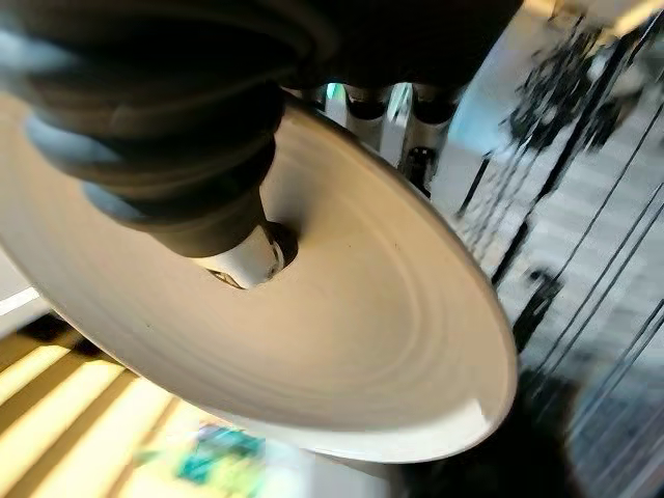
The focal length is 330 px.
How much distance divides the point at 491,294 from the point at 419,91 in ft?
0.207

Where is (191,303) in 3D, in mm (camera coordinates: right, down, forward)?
(-65, 21, 170)

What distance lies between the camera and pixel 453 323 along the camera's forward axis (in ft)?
0.355

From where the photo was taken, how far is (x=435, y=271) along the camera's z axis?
96mm

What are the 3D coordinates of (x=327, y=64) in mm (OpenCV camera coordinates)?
(2, -37, 61)

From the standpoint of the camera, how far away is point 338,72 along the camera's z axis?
0.215ft

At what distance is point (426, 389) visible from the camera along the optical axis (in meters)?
0.140

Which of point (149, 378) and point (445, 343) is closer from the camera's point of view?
point (445, 343)

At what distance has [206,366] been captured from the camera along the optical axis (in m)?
0.199

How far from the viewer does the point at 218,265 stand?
8.1cm

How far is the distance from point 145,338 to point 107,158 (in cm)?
17.6

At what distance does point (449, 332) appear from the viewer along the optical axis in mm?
113

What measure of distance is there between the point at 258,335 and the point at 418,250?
0.354 feet

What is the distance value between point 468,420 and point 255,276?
106 mm

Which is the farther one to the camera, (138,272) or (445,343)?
(138,272)

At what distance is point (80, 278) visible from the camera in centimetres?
16.6

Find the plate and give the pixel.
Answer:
(342, 341)

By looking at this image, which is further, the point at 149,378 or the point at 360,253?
the point at 149,378
